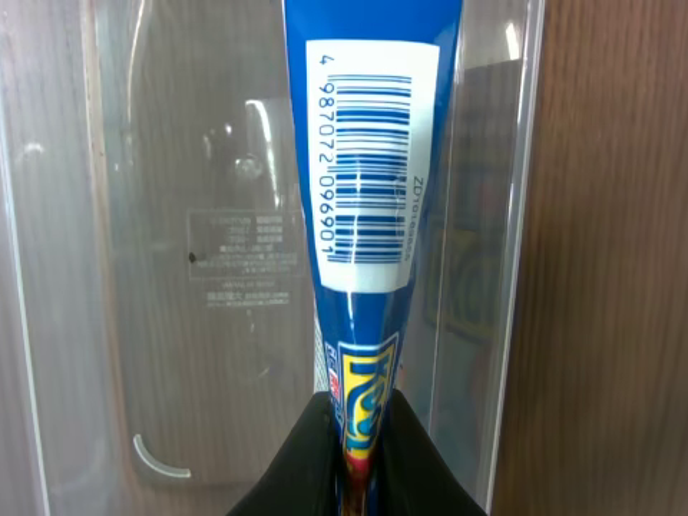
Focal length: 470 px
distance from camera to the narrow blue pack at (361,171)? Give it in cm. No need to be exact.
6 centimeters

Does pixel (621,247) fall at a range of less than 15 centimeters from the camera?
no

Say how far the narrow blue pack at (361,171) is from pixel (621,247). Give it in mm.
226 millimeters

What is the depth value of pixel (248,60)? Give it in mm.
184 millimeters

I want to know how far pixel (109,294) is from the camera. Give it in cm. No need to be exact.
19 centimeters

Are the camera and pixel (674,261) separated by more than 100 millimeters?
yes

